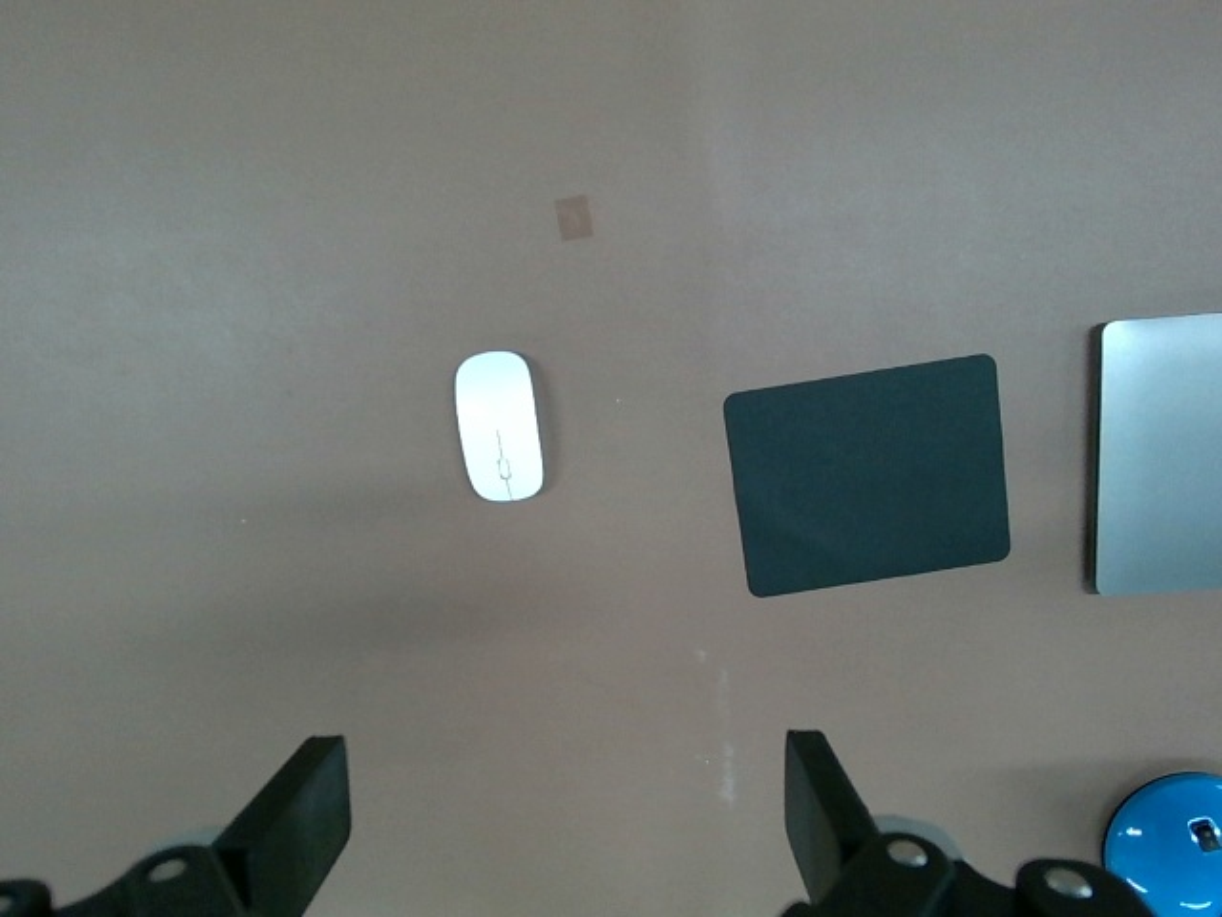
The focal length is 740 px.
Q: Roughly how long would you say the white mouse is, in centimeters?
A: Around 11.5 cm long.
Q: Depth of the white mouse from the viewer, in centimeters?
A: Looks like 55.8 cm.
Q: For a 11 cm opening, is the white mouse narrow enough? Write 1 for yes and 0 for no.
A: 1
